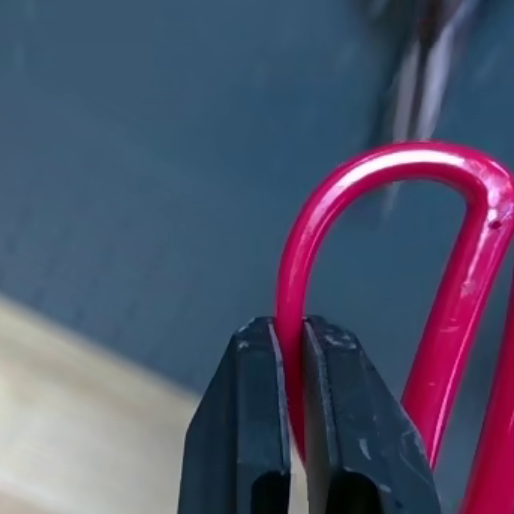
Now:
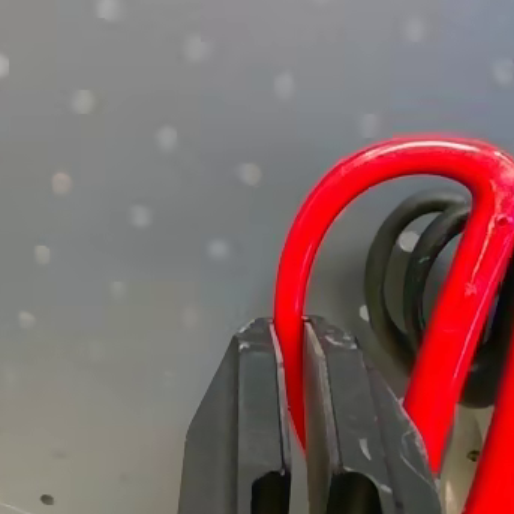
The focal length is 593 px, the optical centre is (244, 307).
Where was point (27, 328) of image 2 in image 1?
out of view
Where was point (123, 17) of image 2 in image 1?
out of view
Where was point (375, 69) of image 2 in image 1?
out of view
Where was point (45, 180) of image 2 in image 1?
out of view
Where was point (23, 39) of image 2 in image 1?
out of view
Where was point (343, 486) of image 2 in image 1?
on the gripper
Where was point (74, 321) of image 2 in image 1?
out of view
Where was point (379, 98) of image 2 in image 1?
out of view
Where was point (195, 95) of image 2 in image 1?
out of view
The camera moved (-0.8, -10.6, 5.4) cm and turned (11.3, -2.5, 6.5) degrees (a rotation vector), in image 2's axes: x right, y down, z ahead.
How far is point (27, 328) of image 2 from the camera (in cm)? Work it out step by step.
Match in image 1: out of view, so can't triangulate
Estimated depth ≈ 19.0 cm
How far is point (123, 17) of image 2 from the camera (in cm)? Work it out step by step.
Match in image 1: out of view, so can't triangulate
Estimated depth ≈ 14.7 cm
